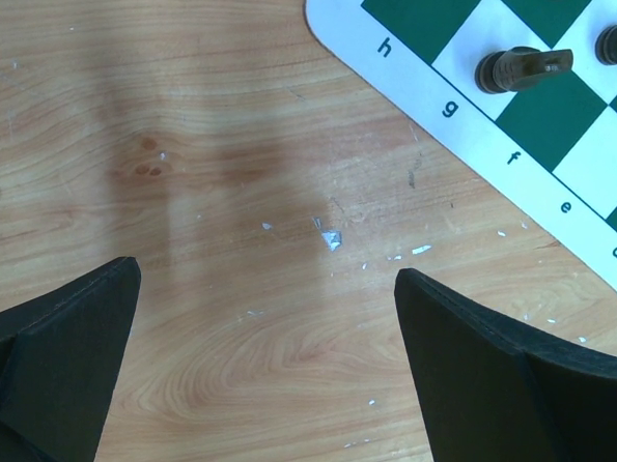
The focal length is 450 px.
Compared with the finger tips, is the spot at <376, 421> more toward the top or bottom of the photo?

bottom

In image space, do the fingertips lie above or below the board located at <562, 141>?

below

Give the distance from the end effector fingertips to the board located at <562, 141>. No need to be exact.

15 centimetres

